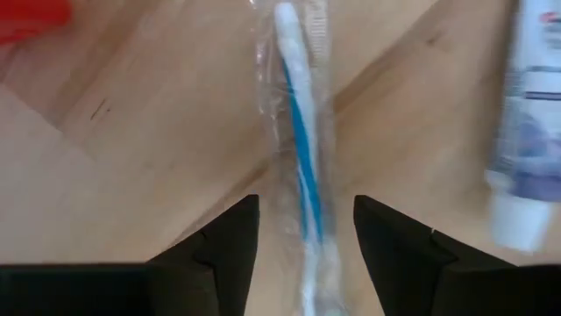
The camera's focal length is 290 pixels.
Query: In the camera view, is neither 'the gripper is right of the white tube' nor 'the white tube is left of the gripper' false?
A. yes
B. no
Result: B. no
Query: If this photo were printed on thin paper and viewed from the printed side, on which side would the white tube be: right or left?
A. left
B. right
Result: B. right
